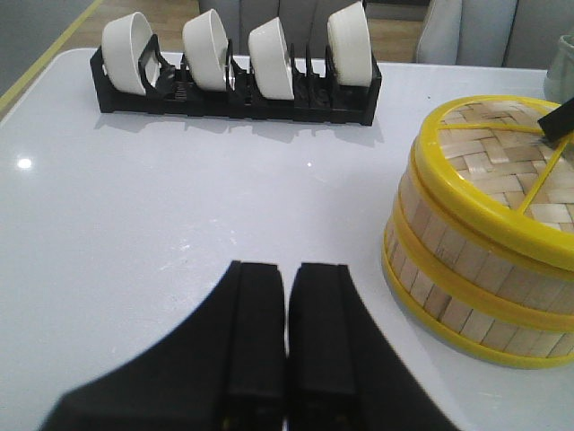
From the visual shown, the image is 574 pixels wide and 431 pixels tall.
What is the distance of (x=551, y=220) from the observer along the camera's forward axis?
304 mm

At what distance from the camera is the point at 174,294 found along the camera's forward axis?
0.410 metres

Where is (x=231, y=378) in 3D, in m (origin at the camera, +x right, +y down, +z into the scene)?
(-0.009, 0.031, 0.075)

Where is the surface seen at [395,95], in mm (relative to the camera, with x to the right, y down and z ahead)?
(183, -169, 745)

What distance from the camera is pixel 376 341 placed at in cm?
8.6

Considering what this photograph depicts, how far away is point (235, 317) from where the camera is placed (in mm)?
90

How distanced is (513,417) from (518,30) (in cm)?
88.5

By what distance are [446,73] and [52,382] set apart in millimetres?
774

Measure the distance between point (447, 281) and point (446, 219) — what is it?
5.6cm

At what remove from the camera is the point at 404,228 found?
399 millimetres

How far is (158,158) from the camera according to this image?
22.43 inches

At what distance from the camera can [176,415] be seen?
63 millimetres

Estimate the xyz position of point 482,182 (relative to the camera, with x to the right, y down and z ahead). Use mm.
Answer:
(146, -10, 330)

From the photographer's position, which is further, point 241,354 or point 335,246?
point 335,246

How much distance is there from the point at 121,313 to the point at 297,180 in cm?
26.1

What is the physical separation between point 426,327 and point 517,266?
0.395 ft

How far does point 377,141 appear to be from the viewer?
637 millimetres

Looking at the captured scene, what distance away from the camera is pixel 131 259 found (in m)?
0.439

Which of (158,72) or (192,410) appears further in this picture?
(158,72)

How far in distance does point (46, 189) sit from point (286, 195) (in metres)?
0.278

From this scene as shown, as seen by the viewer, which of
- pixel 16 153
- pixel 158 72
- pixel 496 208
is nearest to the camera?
pixel 496 208

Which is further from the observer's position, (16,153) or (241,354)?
(16,153)

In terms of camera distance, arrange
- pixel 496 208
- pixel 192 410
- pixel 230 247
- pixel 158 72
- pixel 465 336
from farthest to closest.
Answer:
1. pixel 158 72
2. pixel 230 247
3. pixel 465 336
4. pixel 496 208
5. pixel 192 410
